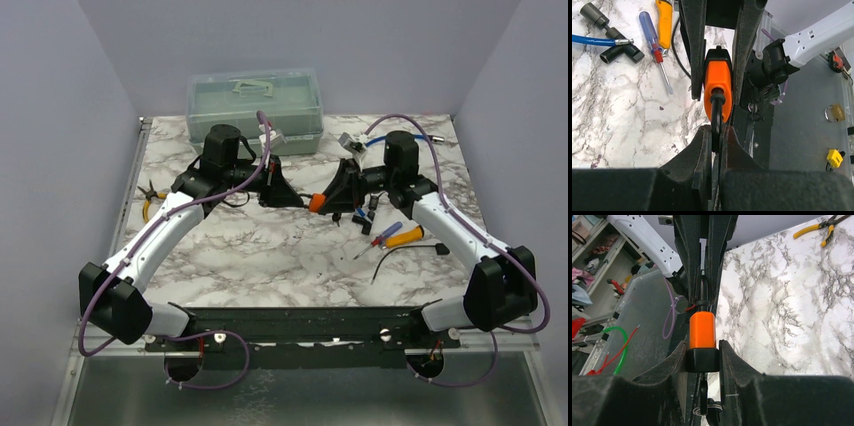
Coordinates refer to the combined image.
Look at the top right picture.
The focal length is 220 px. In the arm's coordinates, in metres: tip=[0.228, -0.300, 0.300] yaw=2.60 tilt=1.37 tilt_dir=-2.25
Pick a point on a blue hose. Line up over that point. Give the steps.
Blue hose: pixel (577, 38)
Spot straight below the gripper: (632, 177)
Offset right in the image ~ -0.135 m
Offset up in the image ~ 0.213 m
Image right, in the arm's axes = (cos(yaw), sin(yaw)) = (cos(2.60), sin(2.60)) = (-0.857, 0.516)
Image up, in the arm's axes = (-sin(yaw), cos(yaw)) = (-0.516, -0.857)
Move = offset right * image right + offset up * image up = -0.135 * (-0.857, 0.516) + 0.213 * (-0.516, -0.857) = (0.006, -0.252) m
New position = tip + move = (0.228, -0.300) + (0.006, -0.252) = (0.234, -0.552) m
Distance to move = sqrt(0.006**2 + (-0.252)**2) = 0.252 m
Lined up before moving (within 0.02 m)? 0.252 >= 0.02, so no
